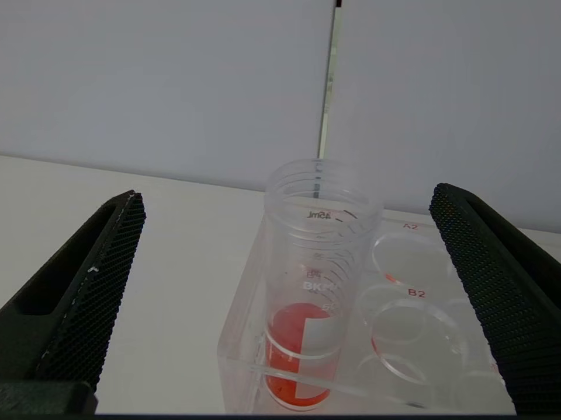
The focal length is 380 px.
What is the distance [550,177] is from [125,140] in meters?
0.302

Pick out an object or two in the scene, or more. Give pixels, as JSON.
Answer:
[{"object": "red-pigment tube", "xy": [317, 280]}]

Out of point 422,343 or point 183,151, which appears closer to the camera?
point 422,343

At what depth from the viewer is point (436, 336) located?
0.611 ft

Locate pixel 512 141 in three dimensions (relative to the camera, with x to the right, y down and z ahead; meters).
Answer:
(0.143, -0.043, 0.244)

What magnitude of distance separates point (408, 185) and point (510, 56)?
9.7cm

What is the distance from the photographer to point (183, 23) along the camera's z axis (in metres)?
0.228

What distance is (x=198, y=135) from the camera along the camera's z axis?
28.0 centimetres

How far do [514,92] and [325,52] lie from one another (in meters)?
0.110

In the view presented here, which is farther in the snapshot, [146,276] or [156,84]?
[156,84]

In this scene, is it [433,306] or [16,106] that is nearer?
[433,306]

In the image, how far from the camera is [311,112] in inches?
9.99

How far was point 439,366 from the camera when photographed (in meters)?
0.177

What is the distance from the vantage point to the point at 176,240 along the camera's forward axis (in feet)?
0.836

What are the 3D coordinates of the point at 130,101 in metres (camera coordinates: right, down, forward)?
(-0.109, -0.079, 0.271)

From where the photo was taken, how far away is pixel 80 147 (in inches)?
12.12

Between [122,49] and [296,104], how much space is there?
12.0 centimetres

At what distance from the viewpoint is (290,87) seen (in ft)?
0.803
